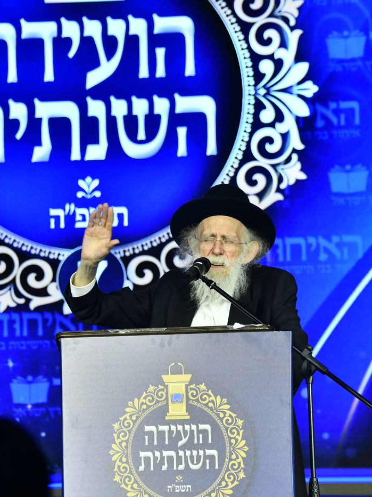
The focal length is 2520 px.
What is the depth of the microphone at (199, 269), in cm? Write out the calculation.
Edge pixels: (207, 258), (188, 280)
Real size across the line of sight ~ 8.7 cm
Size in the image = sqrt((207 - 188)**2 + (280 - 258)**2) = 29 px
Distance = focal length * real size / size in the image = 2520 * 8.7 / 29 = 756.0 cm
